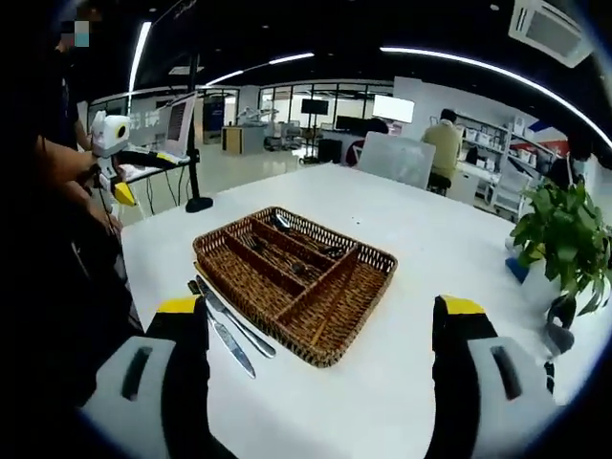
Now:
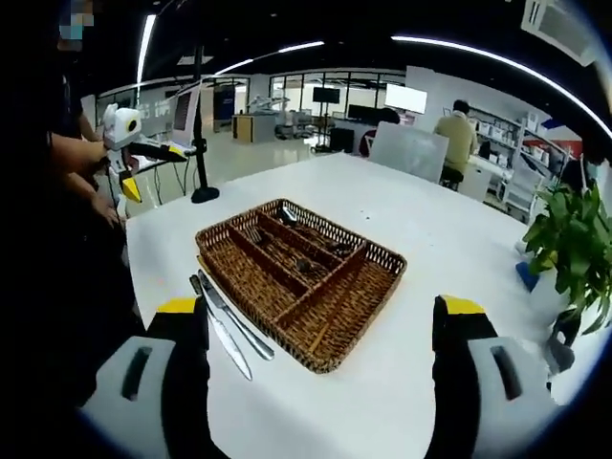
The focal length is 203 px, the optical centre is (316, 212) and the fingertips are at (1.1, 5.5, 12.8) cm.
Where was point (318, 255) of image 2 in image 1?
[312, 258]
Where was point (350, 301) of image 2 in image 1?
[345, 299]
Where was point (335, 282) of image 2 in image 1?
[329, 282]
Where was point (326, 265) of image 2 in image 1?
[320, 267]
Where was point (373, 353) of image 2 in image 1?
[370, 346]
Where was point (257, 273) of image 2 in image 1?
[254, 276]
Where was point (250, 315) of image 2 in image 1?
[249, 316]
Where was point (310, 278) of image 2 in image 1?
[305, 280]
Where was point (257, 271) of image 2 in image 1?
[254, 274]
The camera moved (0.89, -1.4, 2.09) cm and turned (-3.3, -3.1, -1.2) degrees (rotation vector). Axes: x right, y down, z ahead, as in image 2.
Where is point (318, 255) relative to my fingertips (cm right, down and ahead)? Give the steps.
In image 1: (312, 258)
Lens distortion: small
Without the rotation = (312, 258) rotated by (3.3, 3.1, 1.2) degrees = (322, 246)
Shift in y = 246 - 255 = -9 px, too small to triangulate
Depth ≈ 38.6 cm
Right of the camera = (x - centre x) * depth / focal length = (318 - 316) * 38.6 / 203 = 0.4 cm
Down from the camera = (y - centre y) * depth / focal length = (255 - 212) * 38.6 / 203 = 8.2 cm
From the fingertips = (right, down, depth) - fingertips = (0.4, 8.2, 38.6) - (1.1, 5.5, 12.8) = (-0.7, 2.7, 25.8) cm
Between the fingers? no
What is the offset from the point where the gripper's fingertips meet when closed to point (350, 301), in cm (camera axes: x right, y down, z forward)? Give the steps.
In image 1: (345, 299)
Lens distortion: small
Without the rotation = (345, 299) rotated by (3.3, 3.1, 1.2) degrees = (354, 287)
Shift in y = 287 - 301 = -14 px
Pixels from centre = 287 - 212 = 75 px
Depth = (focal length * move down - pixels from centre * move ahead) / shift = (203 * (-1.4) - 75 * 2.09) / (-14) = (-284.2 - 156.75) / (-14) = -440.95 / (-14) = 31.5 cm
Right of the camera ≈ 5.7 cm
Down from the camera ≈ 15.0 cm
From the fingertips = (right, down, depth) - fingertips = (5.7, 15.0, 31.5) - (1.1, 5.5, 12.8) = (4.6, 9.5, 18.7) cm
Between the fingers? no
